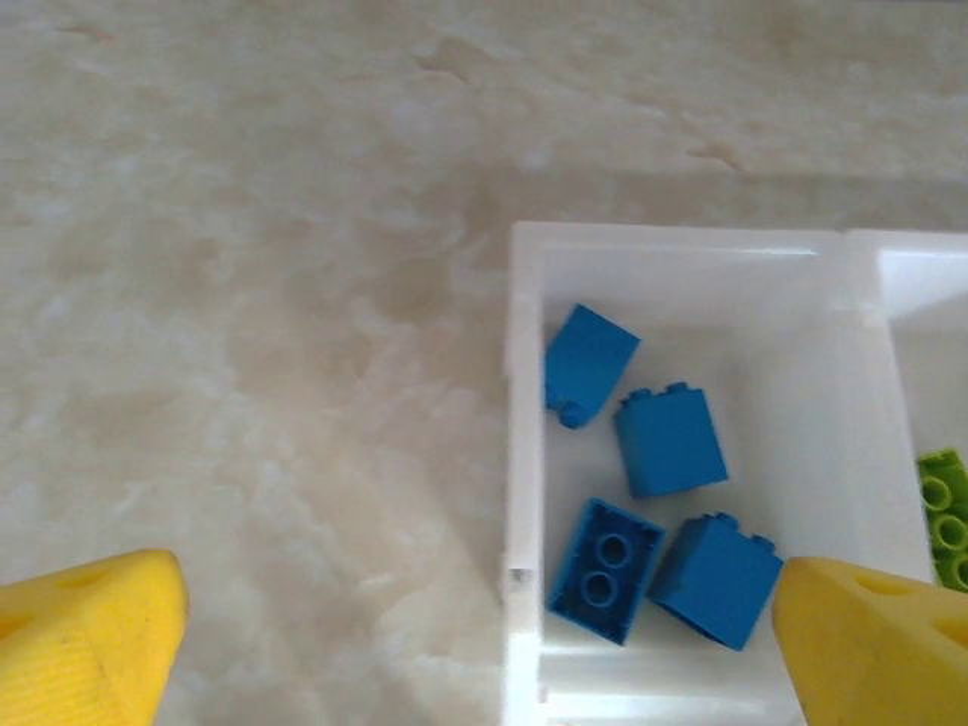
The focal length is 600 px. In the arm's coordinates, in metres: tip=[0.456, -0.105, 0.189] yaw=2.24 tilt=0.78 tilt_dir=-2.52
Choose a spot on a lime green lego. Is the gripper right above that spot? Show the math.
Lime green lego: pixel (949, 515)
Spot straight below the gripper: (458, 574)
Error right in the picture ~ 0.205 m
Error up in the picture ~ 0.024 m
Picture right, in the arm's axes = (cos(yaw), sin(yaw)) = (cos(2.24), sin(2.24)) = (-0.620, 0.784)
Picture up, in the arm's axes = (-sin(yaw), cos(yaw)) = (-0.784, -0.620)
Move = error right * picture right + error up * picture up = 0.205 * (-0.620, 0.784) + 0.024 * (-0.784, -0.620) = (-0.146, 0.146) m
Goal = tip + move = (0.456, -0.105) + (-0.146, 0.146) = (0.310, 0.041) m
Distance to move = sqrt((-0.146)**2 + 0.146**2) = 0.206 m
Lined up (within 0.02 m)? 0.206 >= 0.02, so no
